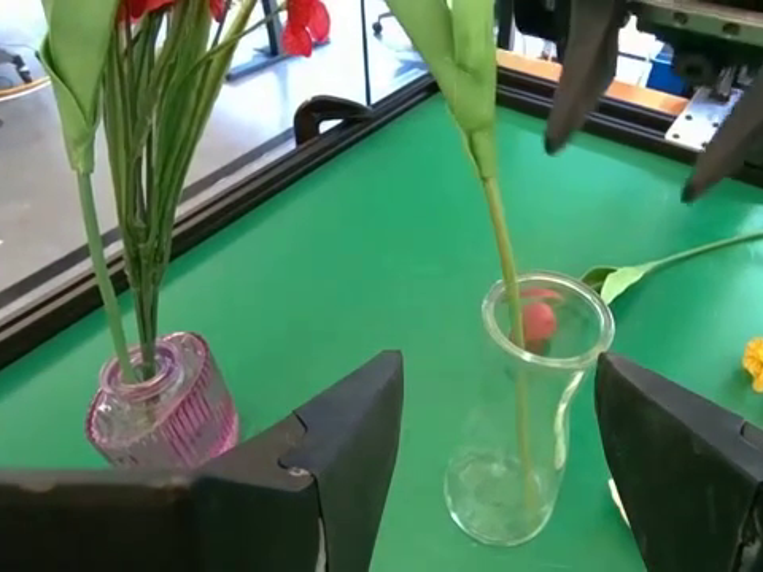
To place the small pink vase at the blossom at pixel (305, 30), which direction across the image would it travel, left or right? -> right
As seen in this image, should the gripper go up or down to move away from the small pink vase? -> up
